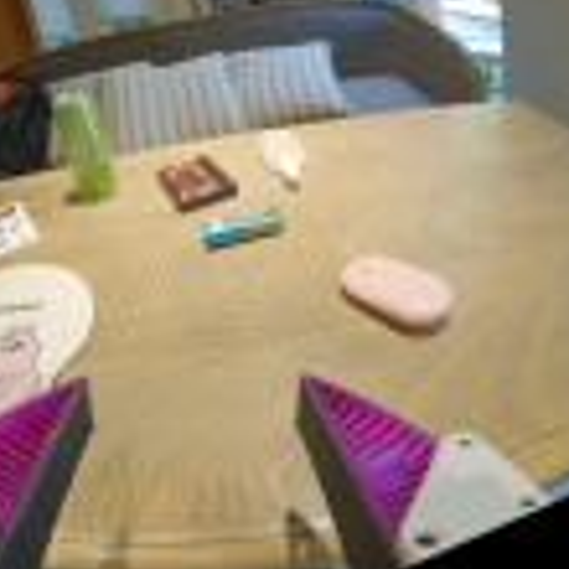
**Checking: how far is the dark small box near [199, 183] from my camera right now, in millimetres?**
567

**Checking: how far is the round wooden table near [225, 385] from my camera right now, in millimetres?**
339

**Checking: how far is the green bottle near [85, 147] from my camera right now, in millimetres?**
534

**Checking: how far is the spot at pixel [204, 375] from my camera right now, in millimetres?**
347

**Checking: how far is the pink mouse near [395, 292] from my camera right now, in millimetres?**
376

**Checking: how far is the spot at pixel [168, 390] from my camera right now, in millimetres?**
336

